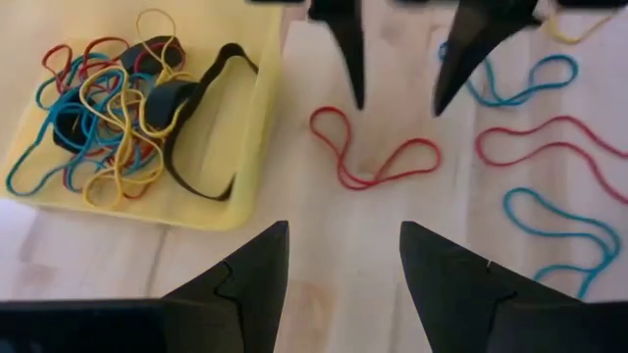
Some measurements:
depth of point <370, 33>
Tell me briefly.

From the viewpoint of this photo, point <370, 33> is 29.9 centimetres away.

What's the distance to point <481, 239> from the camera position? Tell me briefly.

The depth of point <481, 239> is 24.1 centimetres.

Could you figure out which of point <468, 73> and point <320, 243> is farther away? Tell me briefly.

When point <468, 73> and point <320, 243> are compared by camera distance, the farther is point <320, 243>.

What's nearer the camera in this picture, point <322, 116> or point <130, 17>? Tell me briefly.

Of point <322, 116> and point <130, 17>, nearest the camera position is point <322, 116>.

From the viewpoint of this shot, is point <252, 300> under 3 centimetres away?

no

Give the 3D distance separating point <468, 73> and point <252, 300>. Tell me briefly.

The real-world distance between point <468, 73> and point <252, 300> is approximately 18.7 centimetres.

